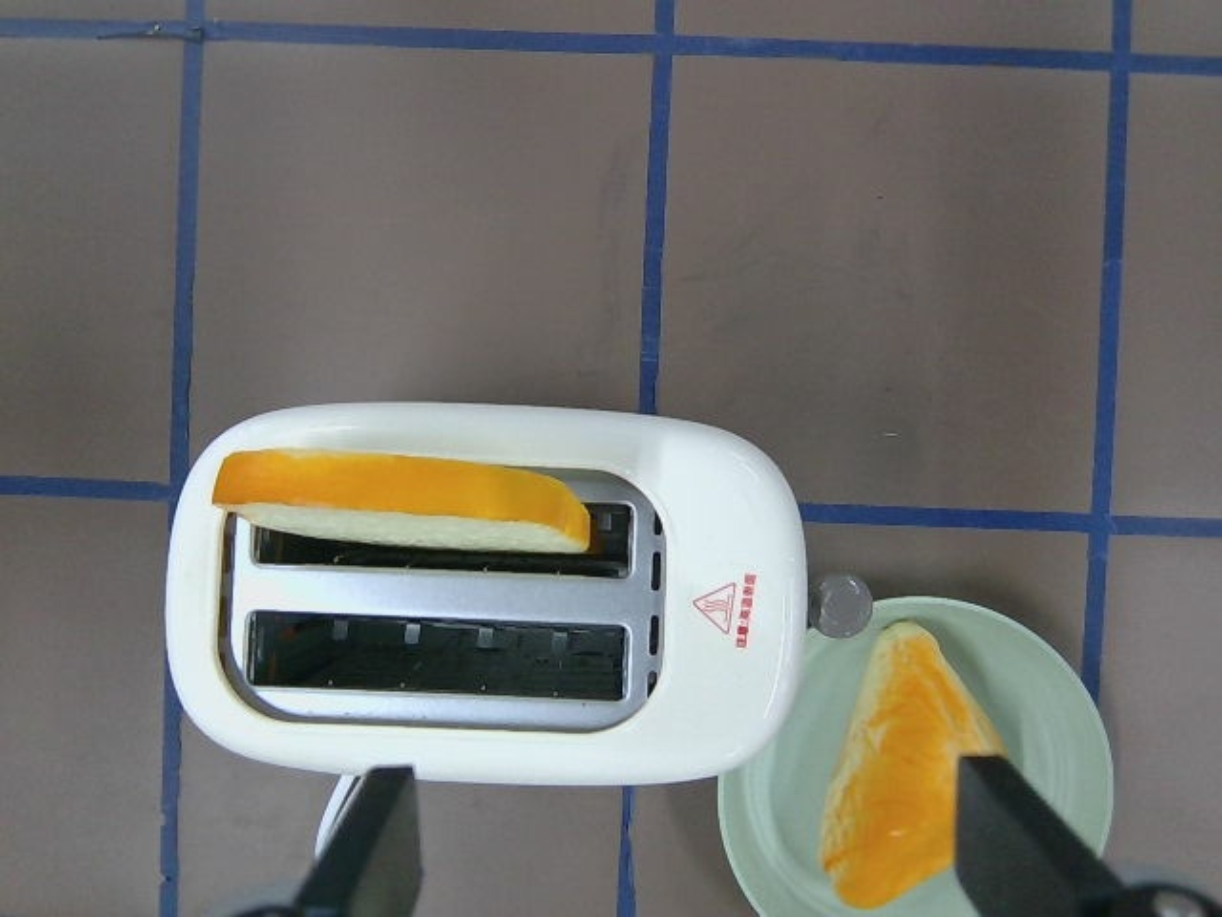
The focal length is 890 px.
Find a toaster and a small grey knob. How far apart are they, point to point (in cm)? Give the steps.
Toaster: at (634, 660), depth ~ 30.4 cm
Small grey knob: at (842, 602), depth ~ 32.6 cm
Gap in the image plane ~ 7.8 cm
Depth gap = 32.6 - 30.4 = 2.2 cm
Distance = sqrt(gap in the image plane**2 + depth gap**2) = sqrt(7.8**2 + 2.2**2) = 8.1 cm
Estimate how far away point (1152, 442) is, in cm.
46.4
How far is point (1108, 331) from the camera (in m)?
0.463
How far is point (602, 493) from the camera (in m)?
0.307
